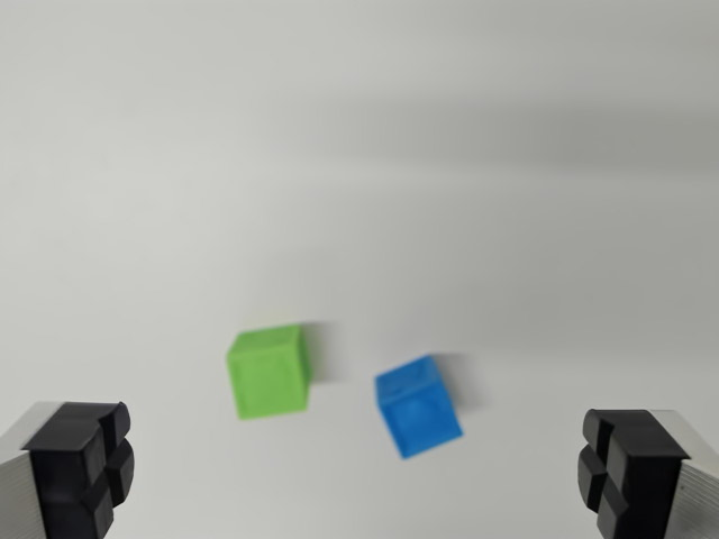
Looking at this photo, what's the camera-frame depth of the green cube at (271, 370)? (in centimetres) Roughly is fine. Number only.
43
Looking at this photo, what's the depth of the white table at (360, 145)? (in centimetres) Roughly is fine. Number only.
45
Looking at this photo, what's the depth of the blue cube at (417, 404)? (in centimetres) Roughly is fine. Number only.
45
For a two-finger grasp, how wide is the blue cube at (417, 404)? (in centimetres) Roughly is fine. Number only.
6
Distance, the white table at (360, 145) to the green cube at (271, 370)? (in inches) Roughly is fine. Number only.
7
